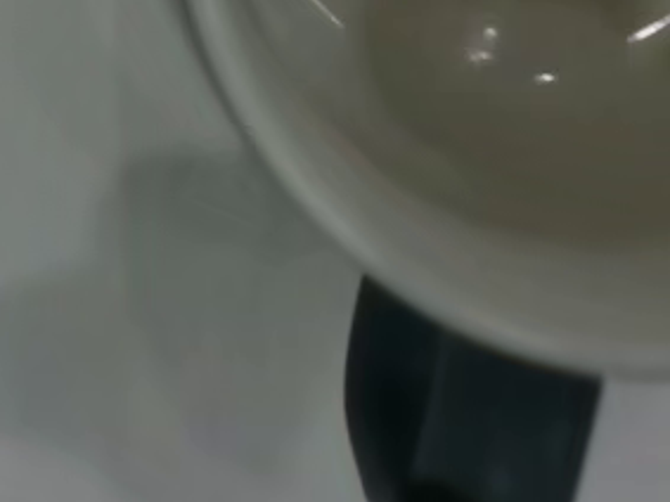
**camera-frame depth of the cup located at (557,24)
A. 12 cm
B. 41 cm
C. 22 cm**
C.

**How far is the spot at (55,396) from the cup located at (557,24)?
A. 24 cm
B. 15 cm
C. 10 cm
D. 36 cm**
C.

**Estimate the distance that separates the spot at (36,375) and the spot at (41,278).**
2 cm

